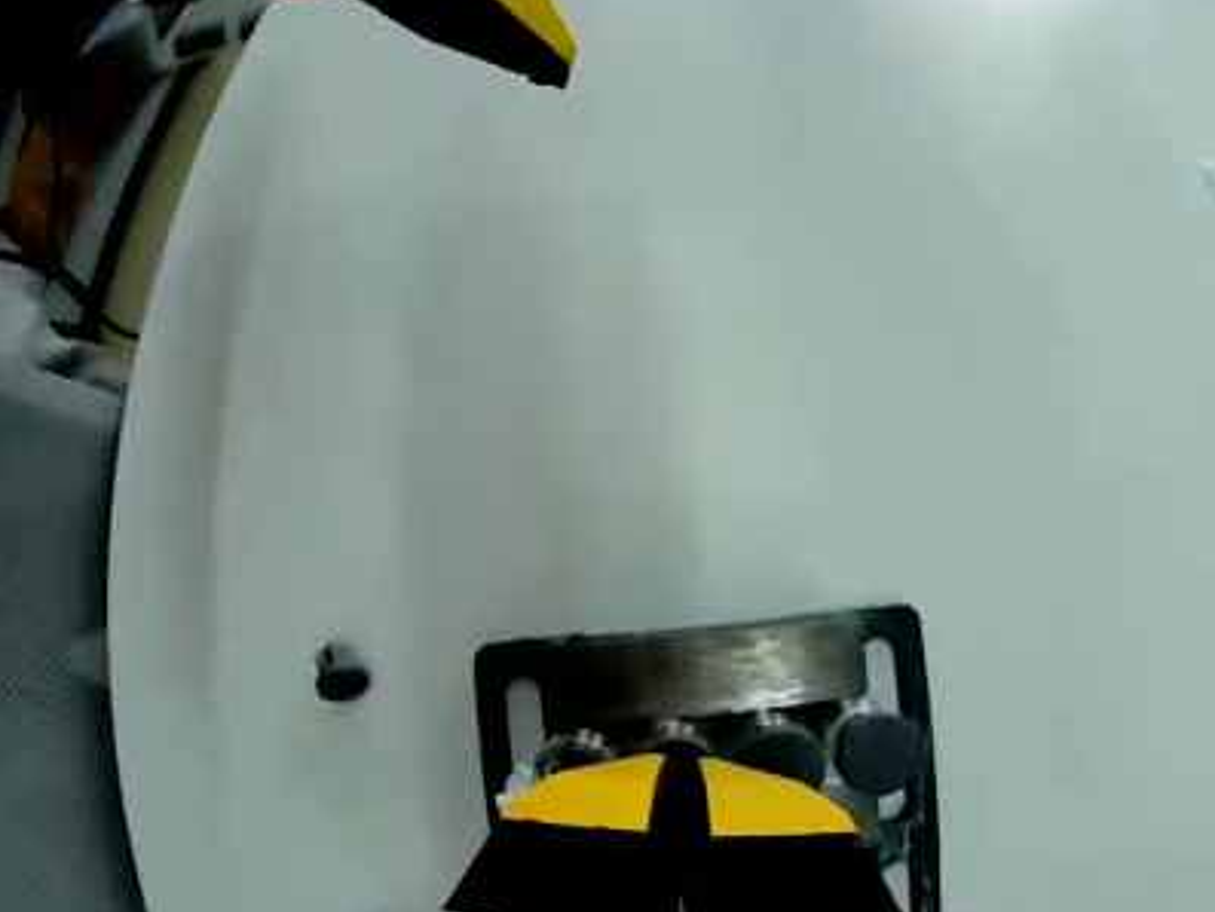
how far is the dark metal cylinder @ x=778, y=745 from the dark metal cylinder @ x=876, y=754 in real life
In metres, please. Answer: 0.021 m
